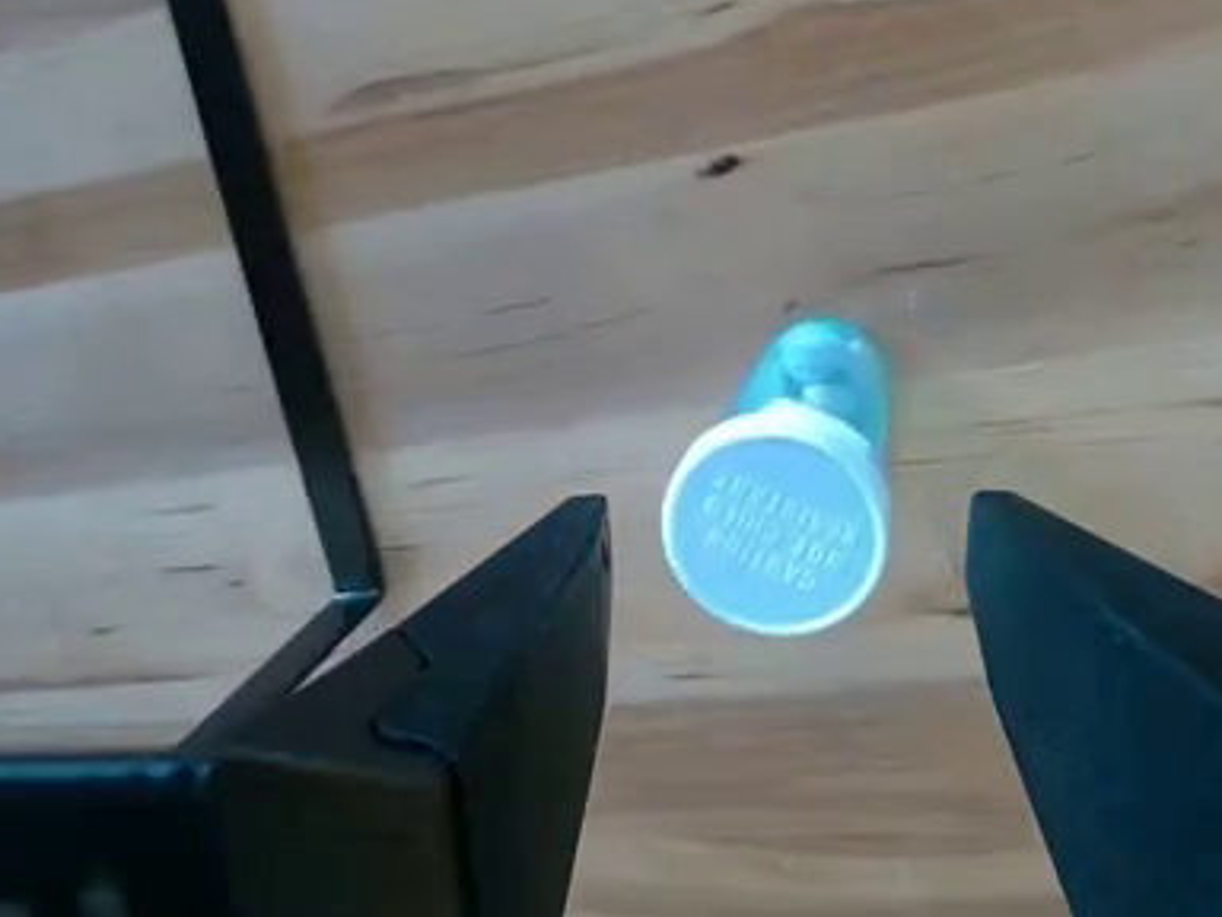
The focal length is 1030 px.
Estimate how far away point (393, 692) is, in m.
0.06
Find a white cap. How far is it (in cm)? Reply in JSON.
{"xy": [774, 517], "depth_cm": 11.7}
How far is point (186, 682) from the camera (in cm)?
22.7
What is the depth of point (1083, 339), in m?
0.17
